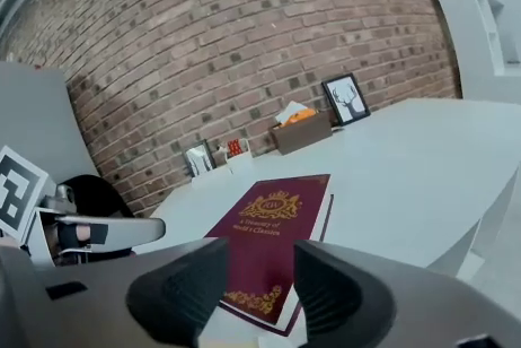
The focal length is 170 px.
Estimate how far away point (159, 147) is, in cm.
65.1
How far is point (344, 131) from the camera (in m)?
0.557
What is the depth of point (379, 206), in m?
0.209
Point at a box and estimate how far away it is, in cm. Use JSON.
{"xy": [315, 129], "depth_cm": 55.3}
